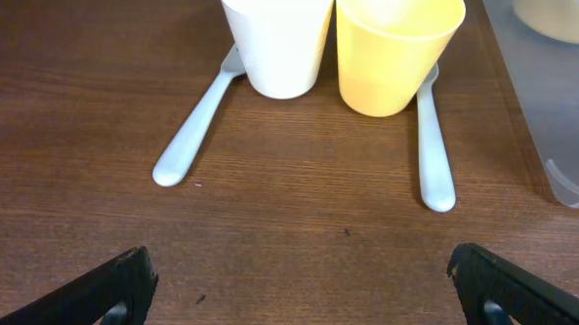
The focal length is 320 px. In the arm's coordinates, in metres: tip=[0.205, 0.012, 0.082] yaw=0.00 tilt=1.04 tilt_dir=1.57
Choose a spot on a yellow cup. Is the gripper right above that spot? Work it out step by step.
Yellow cup: at (400, 9)
Spot straight below the gripper: (304, 307)
Error right in the picture ≈ 0.066 m
Error up in the picture ≈ 0.183 m
Picture right, in the arm's axes = (cos(yaw), sin(yaw)) = (cos(0.00), sin(0.00)) = (1.000, 0.000)
Picture up, in the arm's axes = (-sin(yaw), cos(yaw)) = (0.000, 1.000)
Move = error right × picture right + error up × picture up = 0.066 × (1.000, 0.000) + 0.183 × (0.000, 1.000) = (0.066, 0.183) m
Target = tip + move = (0.205, 0.012) + (0.066, 0.183) = (0.271, 0.195) m
Distance to move = √(0.066² + 0.183²) = 0.195 m
Lined up (within 0.02 m)? 0.195 ≥ 0.02, so no
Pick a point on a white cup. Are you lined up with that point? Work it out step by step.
White cup: at (285, 64)
Spot straight below the gripper: (304, 307)
Error right in the picture ≈ -0.014 m
Error up in the picture ≈ 0.145 m
Picture right, in the arm's axes = (cos(yaw), sin(yaw)) = (cos(0.00), sin(0.00)) = (1.000, 0.000)
Picture up, in the arm's axes = (-sin(yaw), cos(yaw)) = (0.000, 1.000)
Move = error right × picture right + error up × picture up = -0.014 × (1.000, 0.000) + 0.145 × (0.000, 1.000) = (-0.014, 0.145) m
Target = tip + move = (0.205, 0.012) + (-0.014, 0.145) = (0.191, 0.157) m
Distance to move = √((-0.014)² + 0.145²) = 0.146 m
Lined up (within 0.02 m)? 0.146 ≥ 0.02, so no
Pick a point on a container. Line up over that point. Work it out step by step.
Container: at (553, 11)
Spot straight below the gripper: (304, 307)
Error right in the picture ≈ 0.211 m
Error up in the picture ≈ 0.225 m
Picture right, in the arm's axes = (cos(yaw), sin(yaw)) = (cos(0.00), sin(0.00)) = (1.000, 0.000)
Picture up, in the arm's axes = (-sin(yaw), cos(yaw)) = (0.000, 1.000)
Move = error right × picture right + error up × picture up = 0.211 × (1.000, 0.000) + 0.225 × (0.000, 1.000) = (0.211, 0.225) m
Target = tip + move = (0.205, 0.012) + (0.211, 0.225) = (0.416, 0.237) m
Distance to move = √(0.211² + 0.225²) = 0.308 m
Lined up already (within 0.02 m)? 0.308 ≥ 0.02, so no
